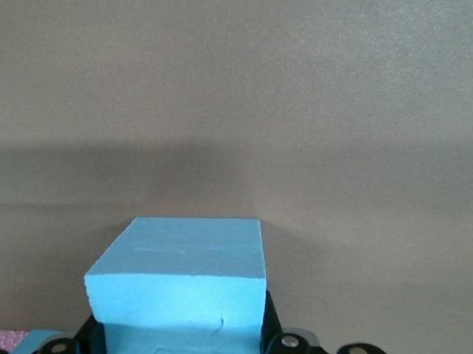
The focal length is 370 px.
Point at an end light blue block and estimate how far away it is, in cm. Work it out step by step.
Position in the image: (176, 290)
Opposite edges: (91, 308), (263, 308)
Apparent size = 263 - 91 = 172 px
Physical size ≈ 5.8 cm
Distance = focal length × physical size / apparent size = 370 × 5.8 / 172 = 12.5 cm
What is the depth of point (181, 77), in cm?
16.6
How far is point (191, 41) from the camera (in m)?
0.163
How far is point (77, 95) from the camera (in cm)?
17.2
